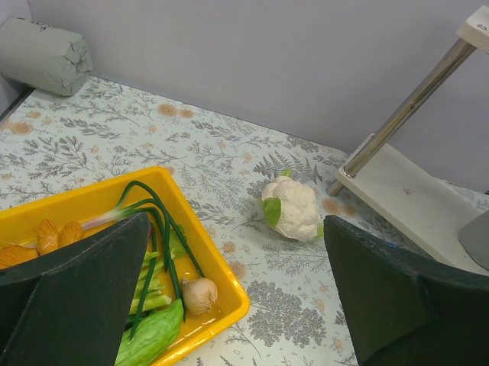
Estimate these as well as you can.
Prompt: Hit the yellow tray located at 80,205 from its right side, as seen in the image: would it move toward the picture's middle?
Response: no

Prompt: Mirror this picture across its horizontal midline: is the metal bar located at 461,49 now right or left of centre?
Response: right

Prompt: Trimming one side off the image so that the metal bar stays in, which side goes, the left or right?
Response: left

